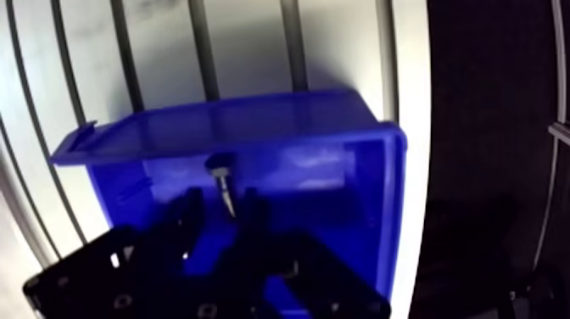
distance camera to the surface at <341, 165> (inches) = 7
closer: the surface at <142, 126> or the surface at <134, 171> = surface at <142, 126>
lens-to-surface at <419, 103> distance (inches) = 7
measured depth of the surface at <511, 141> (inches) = 44
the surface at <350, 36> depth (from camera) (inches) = 6
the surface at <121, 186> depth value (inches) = 7
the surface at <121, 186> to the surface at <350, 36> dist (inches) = 6
